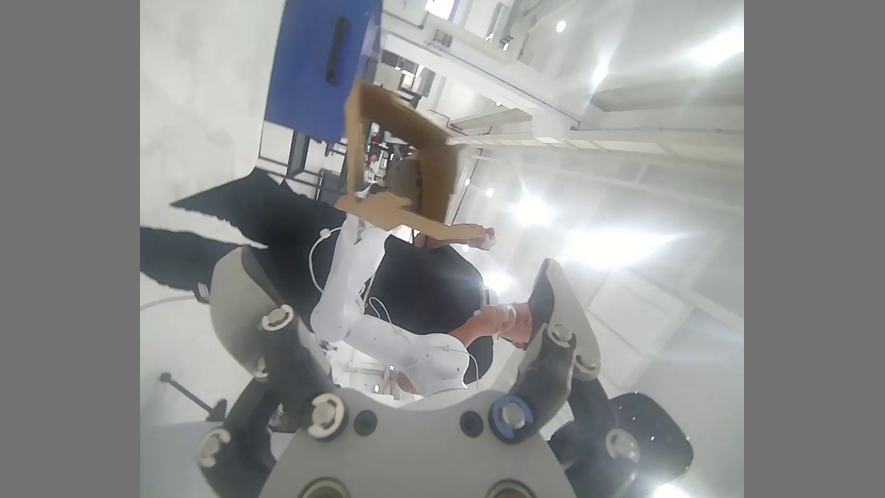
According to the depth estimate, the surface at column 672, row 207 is 438 cm from the camera.
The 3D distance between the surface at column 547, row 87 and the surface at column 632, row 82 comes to 163 cm.
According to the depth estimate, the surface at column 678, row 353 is 417 cm from the camera.
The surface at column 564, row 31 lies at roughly 538 cm from the camera.
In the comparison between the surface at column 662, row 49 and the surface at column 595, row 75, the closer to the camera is the surface at column 662, row 49.
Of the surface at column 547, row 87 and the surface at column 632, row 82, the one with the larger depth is the surface at column 547, row 87.
